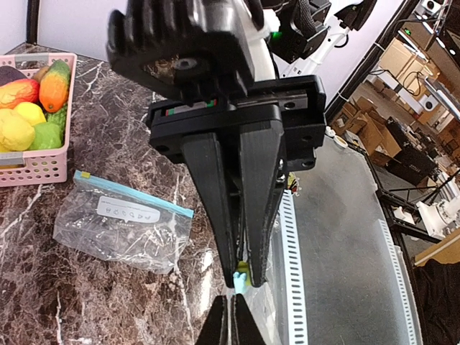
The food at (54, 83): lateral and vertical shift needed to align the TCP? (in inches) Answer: 11 to the left / 4 up
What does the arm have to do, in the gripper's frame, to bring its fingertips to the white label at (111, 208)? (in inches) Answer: 6 to the left / 3 down / 8 forward
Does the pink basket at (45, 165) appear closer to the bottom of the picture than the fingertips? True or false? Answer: False.
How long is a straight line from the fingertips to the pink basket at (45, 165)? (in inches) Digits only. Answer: 13
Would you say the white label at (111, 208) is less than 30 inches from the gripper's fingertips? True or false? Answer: True.
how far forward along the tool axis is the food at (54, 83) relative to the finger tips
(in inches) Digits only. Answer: 11
